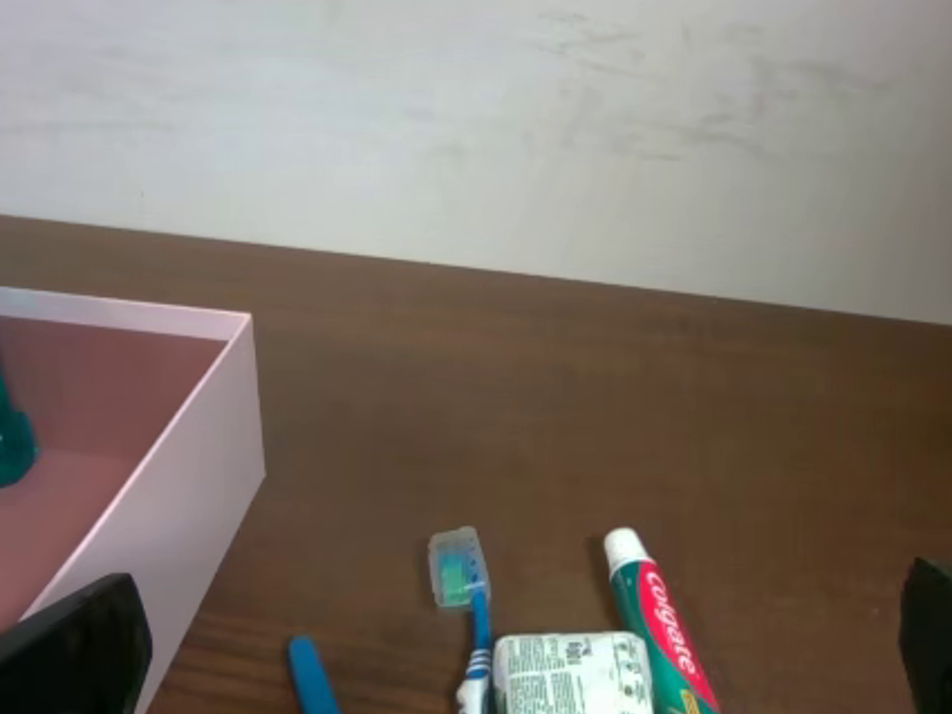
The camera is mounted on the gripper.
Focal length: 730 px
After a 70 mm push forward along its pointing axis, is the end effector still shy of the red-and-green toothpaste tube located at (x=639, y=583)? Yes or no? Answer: Yes
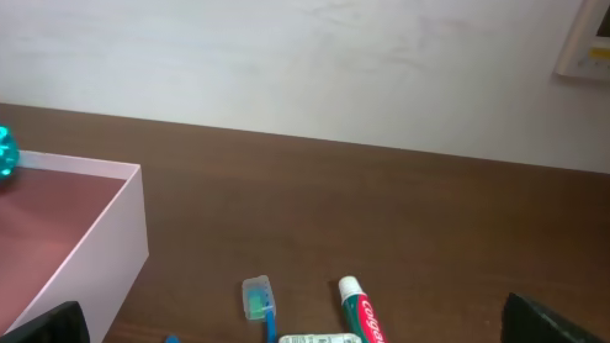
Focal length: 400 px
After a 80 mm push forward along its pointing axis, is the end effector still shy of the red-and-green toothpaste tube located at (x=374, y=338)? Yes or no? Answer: Yes
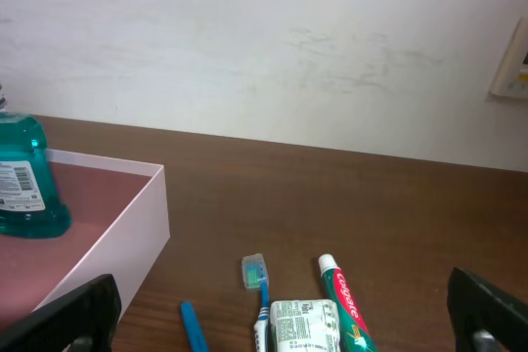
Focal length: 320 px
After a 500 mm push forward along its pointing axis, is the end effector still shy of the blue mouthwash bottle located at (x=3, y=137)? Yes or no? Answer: No
